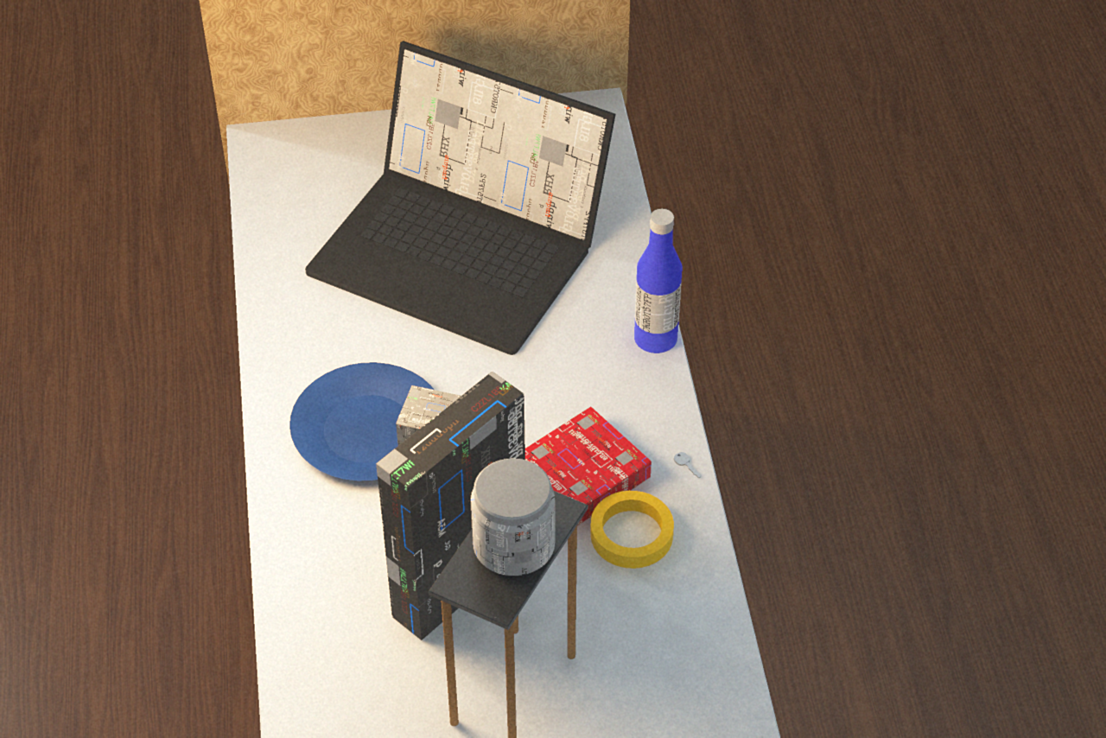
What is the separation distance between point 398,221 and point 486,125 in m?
0.19

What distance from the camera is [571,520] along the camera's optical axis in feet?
7.61

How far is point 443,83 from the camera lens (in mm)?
2976

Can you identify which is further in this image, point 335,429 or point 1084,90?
point 1084,90

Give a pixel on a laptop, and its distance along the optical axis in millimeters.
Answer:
(473, 201), 3036 millimeters

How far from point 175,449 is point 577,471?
1.26m

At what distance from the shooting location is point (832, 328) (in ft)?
12.88

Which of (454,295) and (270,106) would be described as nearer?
(454,295)

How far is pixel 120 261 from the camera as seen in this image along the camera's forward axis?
4.04 m

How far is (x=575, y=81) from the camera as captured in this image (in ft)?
10.51

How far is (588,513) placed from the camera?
2.67 meters

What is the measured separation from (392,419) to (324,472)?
0.13 m

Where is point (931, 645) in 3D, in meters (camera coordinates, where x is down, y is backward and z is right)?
(0.455, -3.457, 0.625)

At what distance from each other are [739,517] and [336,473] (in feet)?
3.66

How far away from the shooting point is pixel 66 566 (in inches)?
140.36

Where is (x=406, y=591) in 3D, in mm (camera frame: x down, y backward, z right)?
(265, -2498, -175)

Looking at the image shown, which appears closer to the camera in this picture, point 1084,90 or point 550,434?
point 550,434

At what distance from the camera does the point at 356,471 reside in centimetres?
271.1

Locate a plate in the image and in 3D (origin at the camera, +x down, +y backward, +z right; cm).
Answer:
(352,417), at (6.5, -278.3, -26.7)
